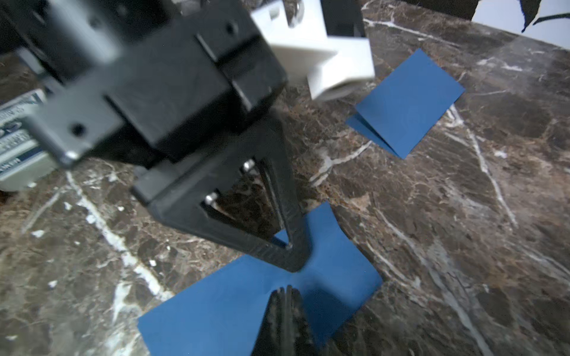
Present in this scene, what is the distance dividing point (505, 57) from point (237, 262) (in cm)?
36.6

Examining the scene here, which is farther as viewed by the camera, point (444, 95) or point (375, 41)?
point (375, 41)

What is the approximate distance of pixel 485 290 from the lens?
115mm

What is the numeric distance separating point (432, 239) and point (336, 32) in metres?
0.132

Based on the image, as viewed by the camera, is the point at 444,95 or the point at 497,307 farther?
the point at 444,95

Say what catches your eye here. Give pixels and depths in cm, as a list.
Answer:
- blue square paper (222, 308): 11.0 cm
- folded blue paper (407, 105): 18.1 cm

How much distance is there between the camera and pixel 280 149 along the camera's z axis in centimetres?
9.7

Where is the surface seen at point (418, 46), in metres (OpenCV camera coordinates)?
(0.181, -0.168, 0.264)

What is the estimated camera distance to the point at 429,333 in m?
0.106

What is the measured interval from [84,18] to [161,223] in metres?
0.067

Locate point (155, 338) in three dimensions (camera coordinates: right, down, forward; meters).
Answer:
(-0.066, 0.076, 0.104)

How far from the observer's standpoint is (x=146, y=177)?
0.251 feet

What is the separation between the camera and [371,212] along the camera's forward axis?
143mm

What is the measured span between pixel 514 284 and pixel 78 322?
0.837 feet

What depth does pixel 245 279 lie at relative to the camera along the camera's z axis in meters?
0.115

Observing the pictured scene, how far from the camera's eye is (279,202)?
105mm

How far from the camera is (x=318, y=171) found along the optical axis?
16.5cm

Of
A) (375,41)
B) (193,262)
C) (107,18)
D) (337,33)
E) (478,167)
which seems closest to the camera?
(107,18)
